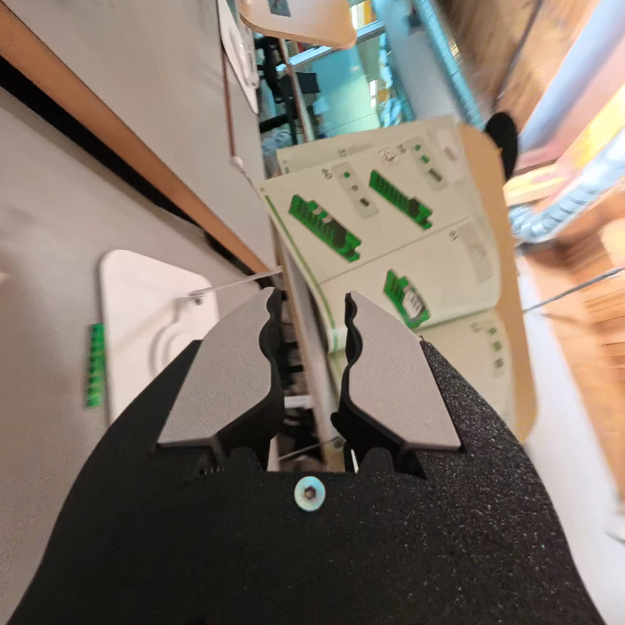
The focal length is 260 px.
the point at (268,47) vs the point at (614,17), which is further away
The point at (268,47).
Need depth of the point at (371,256) from the camera. Roughly is fine.
~0.2 meters.
What is the direct line distance between the point at (268,47) and the point at (292,459)? Roughly is fine.
~4.5 meters.
I'd like the distance from the camera to the point at (578,211). Roughly is fine.
~2.1 meters.
Tell me the distance between the camera and the point at (37,240). Roughly is fine.
~0.2 meters.
